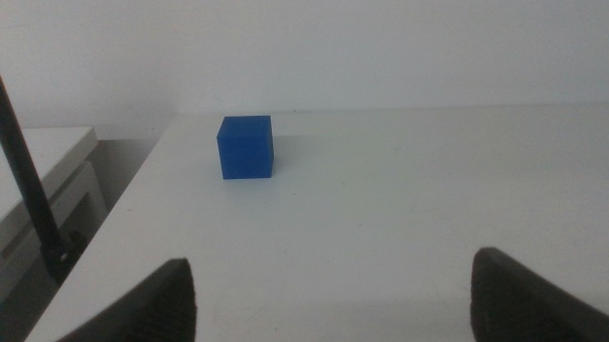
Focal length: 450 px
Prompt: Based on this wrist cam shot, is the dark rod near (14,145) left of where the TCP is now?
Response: Yes

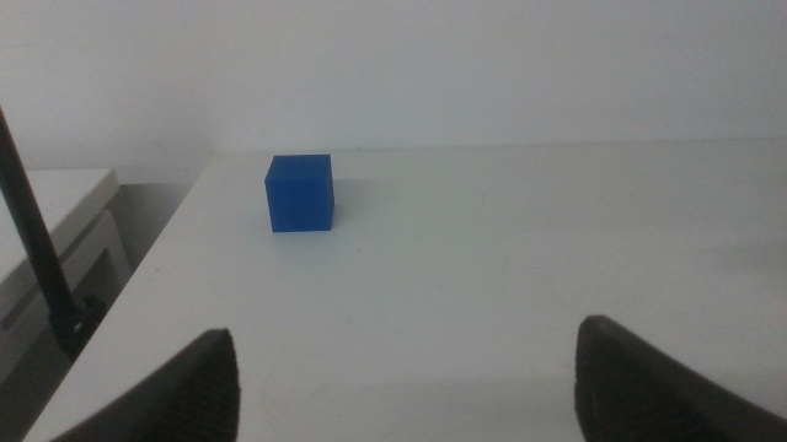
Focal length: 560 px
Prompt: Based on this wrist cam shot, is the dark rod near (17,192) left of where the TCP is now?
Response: Yes

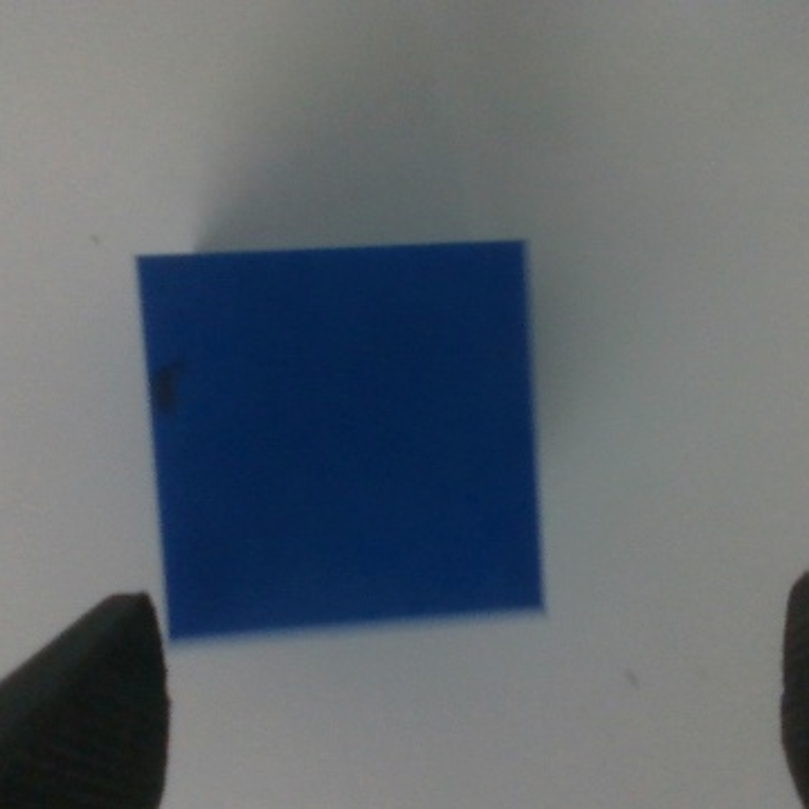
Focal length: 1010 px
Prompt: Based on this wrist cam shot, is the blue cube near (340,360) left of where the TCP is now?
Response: Yes

